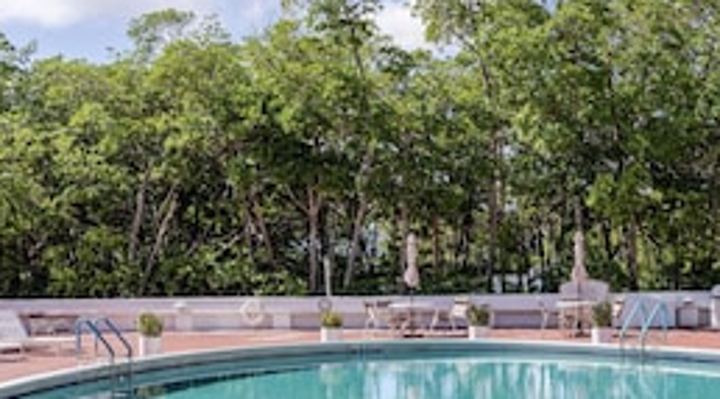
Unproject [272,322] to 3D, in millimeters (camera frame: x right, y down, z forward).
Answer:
(-1655, 2405, 21211)

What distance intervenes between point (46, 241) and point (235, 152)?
435 cm

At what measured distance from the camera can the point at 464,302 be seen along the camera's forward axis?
20400 mm

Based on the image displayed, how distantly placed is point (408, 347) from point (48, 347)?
5.63 metres

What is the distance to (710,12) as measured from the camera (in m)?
22.3

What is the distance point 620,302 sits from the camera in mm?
19561

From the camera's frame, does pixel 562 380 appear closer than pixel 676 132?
Yes

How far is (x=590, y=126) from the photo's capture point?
21849 mm

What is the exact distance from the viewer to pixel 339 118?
22.6 m

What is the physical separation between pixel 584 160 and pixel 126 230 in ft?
33.1

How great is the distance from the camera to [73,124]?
23829 mm

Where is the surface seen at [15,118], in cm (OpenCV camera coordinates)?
(-720, -165, 2489)

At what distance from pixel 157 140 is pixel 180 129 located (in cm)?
96

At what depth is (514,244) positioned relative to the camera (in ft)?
80.4

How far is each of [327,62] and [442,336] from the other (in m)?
6.84

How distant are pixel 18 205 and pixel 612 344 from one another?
40.2ft

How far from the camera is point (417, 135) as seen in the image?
23.0 metres

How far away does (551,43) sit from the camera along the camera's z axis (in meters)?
21.9

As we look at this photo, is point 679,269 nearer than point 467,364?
No

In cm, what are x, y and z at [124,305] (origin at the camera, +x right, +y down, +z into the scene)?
(-443, 208, 2156)

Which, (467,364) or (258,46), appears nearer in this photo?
(467,364)
